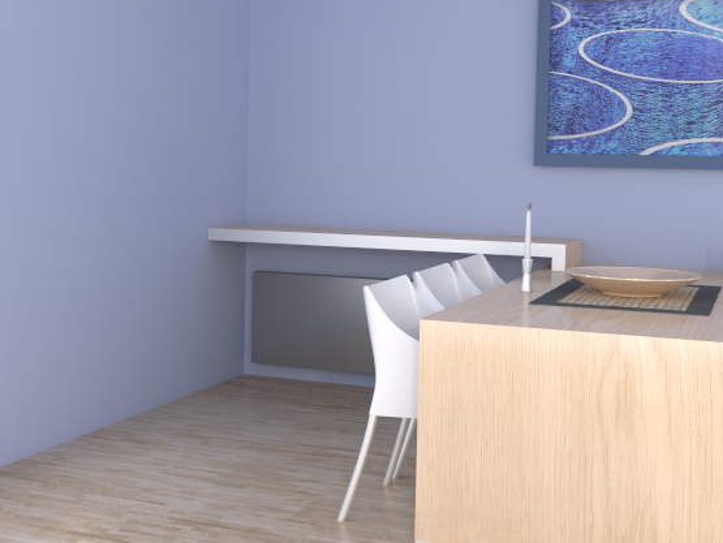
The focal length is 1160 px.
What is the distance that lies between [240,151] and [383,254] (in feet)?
3.17

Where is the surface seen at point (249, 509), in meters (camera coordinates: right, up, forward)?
(-0.39, -0.82, 4.00)

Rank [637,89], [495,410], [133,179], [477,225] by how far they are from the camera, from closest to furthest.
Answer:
[495,410]
[133,179]
[637,89]
[477,225]

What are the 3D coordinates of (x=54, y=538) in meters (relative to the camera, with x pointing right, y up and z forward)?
(-0.97, -0.84, 3.63)

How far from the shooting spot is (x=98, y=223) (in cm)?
496

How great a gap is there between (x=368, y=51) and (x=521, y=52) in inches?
31.9

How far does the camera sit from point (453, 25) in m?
5.90

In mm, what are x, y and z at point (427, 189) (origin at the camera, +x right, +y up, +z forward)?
(341, 427, 6018)

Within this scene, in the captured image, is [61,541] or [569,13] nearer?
[61,541]

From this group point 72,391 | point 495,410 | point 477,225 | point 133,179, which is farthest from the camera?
point 477,225

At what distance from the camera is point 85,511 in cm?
391

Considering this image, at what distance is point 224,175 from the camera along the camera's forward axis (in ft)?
20.0

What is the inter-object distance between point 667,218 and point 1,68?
3.17m

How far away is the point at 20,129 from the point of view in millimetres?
4388

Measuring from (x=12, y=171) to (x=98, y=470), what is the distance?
120 centimetres

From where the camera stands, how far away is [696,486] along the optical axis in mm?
3401

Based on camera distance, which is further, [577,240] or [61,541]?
[577,240]

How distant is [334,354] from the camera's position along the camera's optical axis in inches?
244

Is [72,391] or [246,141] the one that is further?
[246,141]

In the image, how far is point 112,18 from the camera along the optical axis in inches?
195

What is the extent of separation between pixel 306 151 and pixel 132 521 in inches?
112

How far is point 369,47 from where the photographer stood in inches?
239

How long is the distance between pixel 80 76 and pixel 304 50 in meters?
1.72
